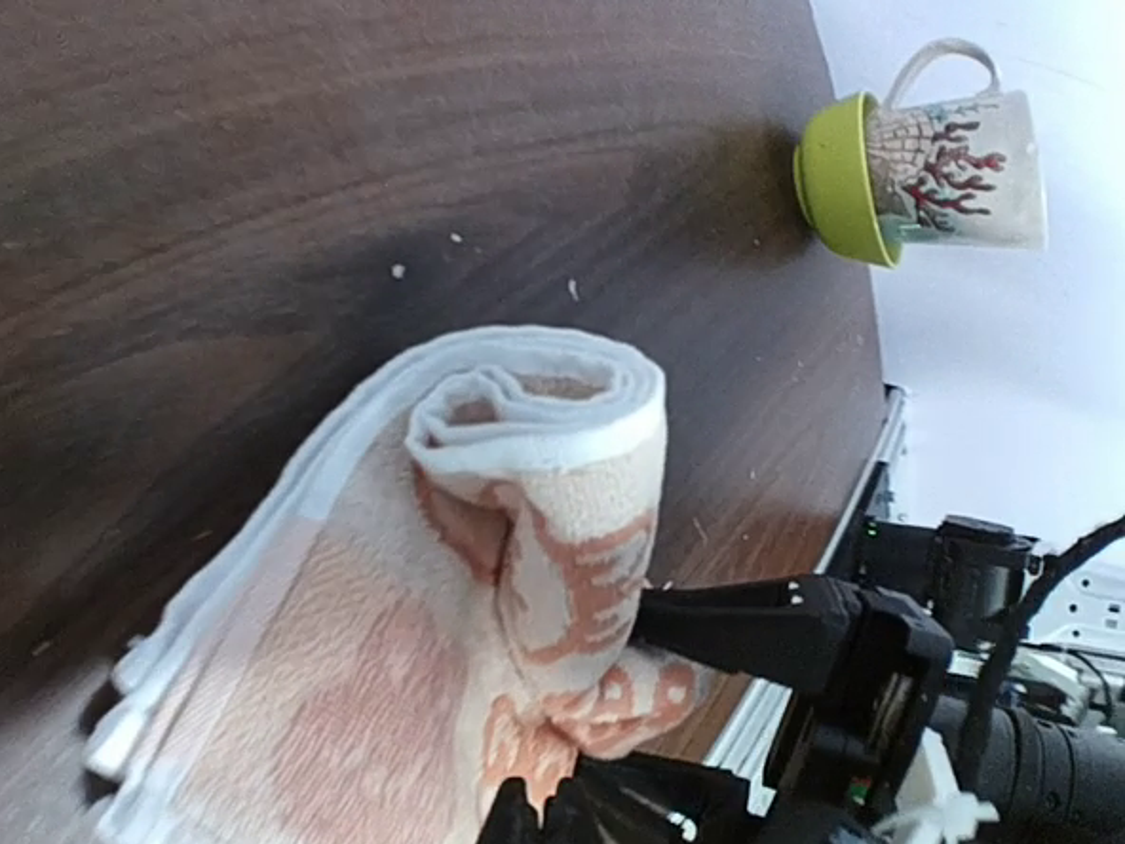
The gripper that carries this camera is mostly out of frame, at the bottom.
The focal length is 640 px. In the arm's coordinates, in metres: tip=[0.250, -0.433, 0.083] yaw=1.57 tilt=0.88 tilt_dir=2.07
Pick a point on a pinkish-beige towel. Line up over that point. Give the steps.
Pinkish-beige towel: pixel (400, 641)
Spot straight below the gripper: (380, 721)
Error right in the picture ≈ 0.008 m
Error up in the picture ≈ 0.015 m
Picture right, in the arm's axes = (cos(yaw), sin(yaw)) = (cos(1.57), sin(1.57)) = (0.001, 1.000)
Picture up, in the arm's axes = (-sin(yaw), cos(yaw)) = (-1.000, 0.001)
Move = error right * picture right + error up * picture up = 0.008 * (0.001, 1.000) + 0.015 * (-1.000, 0.001) = (-0.015, 0.008) m
Target = tip + move = (0.250, -0.433) + (-0.015, 0.008) = (0.235, -0.425) m
Length of the move = sqrt((-0.015)^2 + 0.008^2) = 0.017 m
Lined up before moving (within 0.02 m)? 0.017 < 0.02, so yes
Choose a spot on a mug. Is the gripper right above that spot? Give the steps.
Mug: pixel (954, 170)
Spot straight below the gripper: (380, 721)
Error right in the picture ≈ 0.277 m
Error up in the picture ≈ 0.206 m
Picture right, in the arm's axes = (cos(yaw), sin(yaw)) = (cos(1.57), sin(1.57)) = (0.001, 1.000)
Picture up, in the arm's axes = (-sin(yaw), cos(yaw)) = (-1.000, 0.001)
Move = error right * picture right + error up * picture up = 0.277 * (0.001, 1.000) + 0.206 * (-1.000, 0.001) = (-0.206, 0.277) m
Target = tip + move = (0.250, -0.433) + (-0.206, 0.277) = (0.044, -0.156) m
Length of the move = sqrt((-0.206)^2 + 0.277^2) = 0.345 m
Lined up (within 0.02 m)? 0.345 >= 0.02, so no
